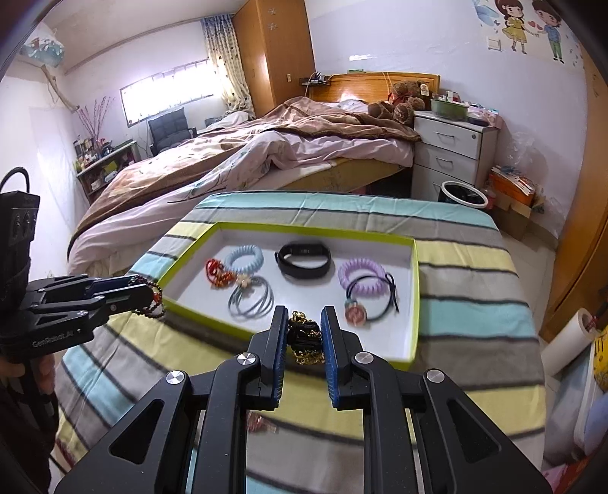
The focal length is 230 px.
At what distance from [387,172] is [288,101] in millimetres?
1485

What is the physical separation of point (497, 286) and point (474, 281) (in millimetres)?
36

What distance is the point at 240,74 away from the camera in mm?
2146

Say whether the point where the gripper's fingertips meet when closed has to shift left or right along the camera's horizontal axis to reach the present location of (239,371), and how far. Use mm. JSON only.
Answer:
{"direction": "left", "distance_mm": 22}

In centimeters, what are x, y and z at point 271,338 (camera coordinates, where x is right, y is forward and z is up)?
(-1.3, 9.3, -3.5)

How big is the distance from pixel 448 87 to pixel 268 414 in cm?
183.1

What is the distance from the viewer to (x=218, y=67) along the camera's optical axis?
2.03 metres

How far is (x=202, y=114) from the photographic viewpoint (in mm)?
2317

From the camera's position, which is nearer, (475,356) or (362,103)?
(475,356)

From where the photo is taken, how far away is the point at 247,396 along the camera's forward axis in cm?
6.5

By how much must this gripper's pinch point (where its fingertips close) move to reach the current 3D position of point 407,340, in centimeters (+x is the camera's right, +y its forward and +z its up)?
(9.3, 5.7, -4.0)

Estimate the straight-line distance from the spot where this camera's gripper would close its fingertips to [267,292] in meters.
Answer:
0.13

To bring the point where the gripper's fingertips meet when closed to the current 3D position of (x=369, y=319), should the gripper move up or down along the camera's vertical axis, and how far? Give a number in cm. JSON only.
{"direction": "down", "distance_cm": 2.6}

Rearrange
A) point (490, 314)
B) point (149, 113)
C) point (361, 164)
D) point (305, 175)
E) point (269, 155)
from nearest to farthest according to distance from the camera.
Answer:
point (490, 314), point (269, 155), point (305, 175), point (361, 164), point (149, 113)

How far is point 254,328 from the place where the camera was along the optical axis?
22.3 centimetres

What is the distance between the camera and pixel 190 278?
0.29 m

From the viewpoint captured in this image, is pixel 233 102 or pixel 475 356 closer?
pixel 475 356

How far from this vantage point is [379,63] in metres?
1.37

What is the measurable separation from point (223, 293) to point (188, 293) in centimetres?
5.3

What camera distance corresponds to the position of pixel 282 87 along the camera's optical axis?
1955 mm

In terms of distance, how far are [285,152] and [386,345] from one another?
0.83 m

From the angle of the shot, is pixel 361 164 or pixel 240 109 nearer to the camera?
pixel 361 164

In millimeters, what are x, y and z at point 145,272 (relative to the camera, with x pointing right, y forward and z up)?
(-250, 313, -27)

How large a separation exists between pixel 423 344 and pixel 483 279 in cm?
12.9

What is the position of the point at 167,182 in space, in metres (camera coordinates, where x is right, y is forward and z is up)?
(-0.524, 0.771, 0.280)

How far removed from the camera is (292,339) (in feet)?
0.38

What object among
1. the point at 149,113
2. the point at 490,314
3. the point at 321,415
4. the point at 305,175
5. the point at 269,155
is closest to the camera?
the point at 321,415
